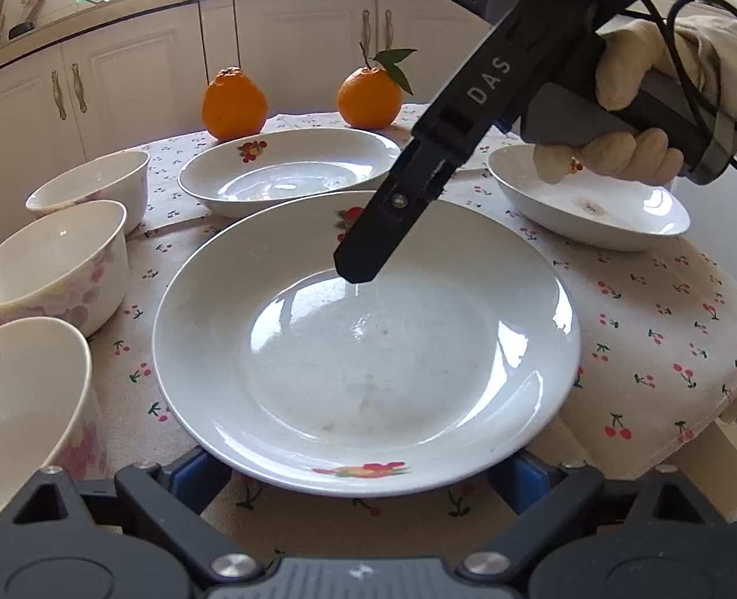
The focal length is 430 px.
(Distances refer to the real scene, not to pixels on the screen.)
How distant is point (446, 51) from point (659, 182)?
117.6 centimetres

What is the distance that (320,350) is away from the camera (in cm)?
18.1

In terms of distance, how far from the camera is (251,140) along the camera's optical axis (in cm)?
39.2

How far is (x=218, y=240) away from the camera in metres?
0.20

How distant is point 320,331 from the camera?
0.619ft

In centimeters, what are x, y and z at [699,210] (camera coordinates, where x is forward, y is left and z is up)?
(67.1, -67.0, 19.8)

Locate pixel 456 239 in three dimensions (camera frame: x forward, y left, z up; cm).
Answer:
(20.9, -4.3, 3.0)

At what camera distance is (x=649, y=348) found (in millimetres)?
204

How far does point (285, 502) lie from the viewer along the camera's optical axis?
14.0cm

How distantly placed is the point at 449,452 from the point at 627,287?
195 mm

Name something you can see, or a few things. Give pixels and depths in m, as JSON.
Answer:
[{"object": "large white plate", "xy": [365, 353], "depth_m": 0.180}, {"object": "cherry-print tablecloth", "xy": [654, 324], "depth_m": 0.221}]

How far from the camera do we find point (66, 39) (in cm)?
72.1

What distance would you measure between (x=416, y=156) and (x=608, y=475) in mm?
141

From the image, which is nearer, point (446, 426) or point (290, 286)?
point (446, 426)

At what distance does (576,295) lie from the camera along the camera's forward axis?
0.24 metres

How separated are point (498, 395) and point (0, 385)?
216 millimetres

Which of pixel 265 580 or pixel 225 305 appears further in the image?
pixel 225 305

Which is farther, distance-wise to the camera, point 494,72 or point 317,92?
point 317,92
